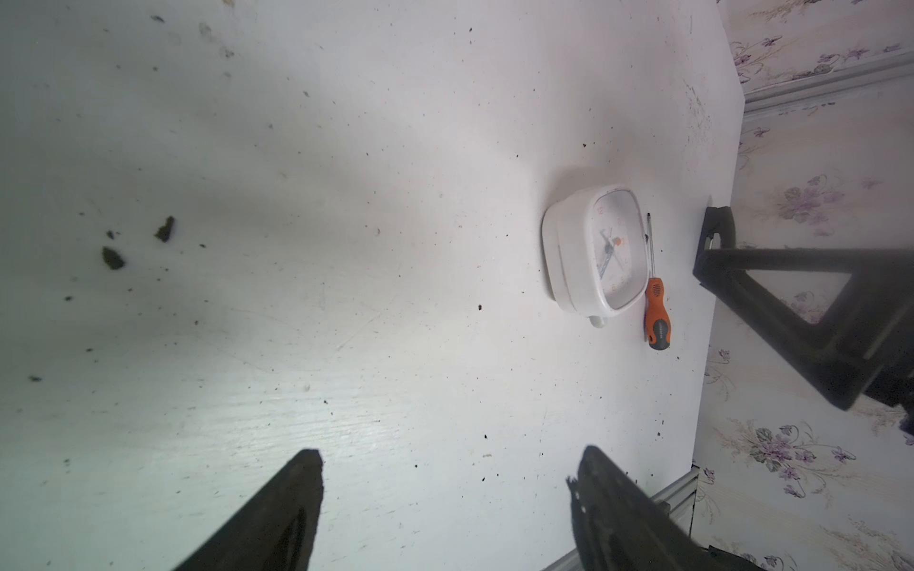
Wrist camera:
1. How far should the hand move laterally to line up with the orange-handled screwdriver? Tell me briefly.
Looks like 24.7 cm right.
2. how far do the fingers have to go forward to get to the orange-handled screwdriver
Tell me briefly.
Approximately 26.8 cm.
